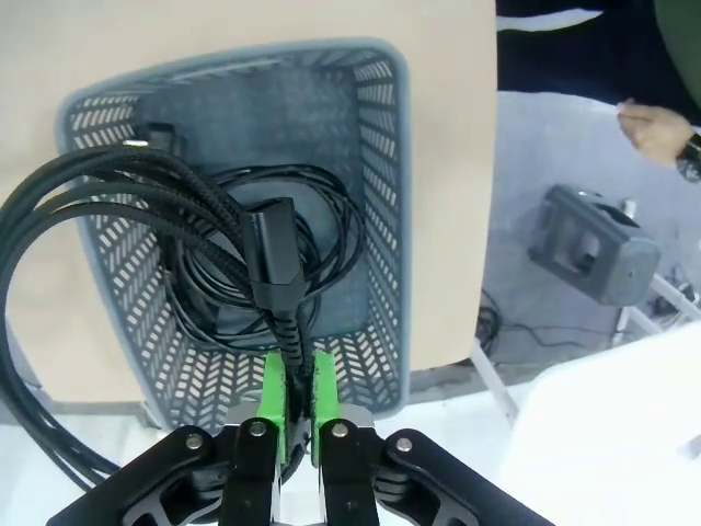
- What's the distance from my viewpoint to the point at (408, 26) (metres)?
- 0.306 m
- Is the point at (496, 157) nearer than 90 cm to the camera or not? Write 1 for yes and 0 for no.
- 0
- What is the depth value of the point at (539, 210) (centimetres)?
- 137.4 cm
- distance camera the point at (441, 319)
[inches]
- 18.1 in
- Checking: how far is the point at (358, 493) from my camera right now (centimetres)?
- 7.8 cm
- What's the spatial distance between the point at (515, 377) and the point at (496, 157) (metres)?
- 1.039 m
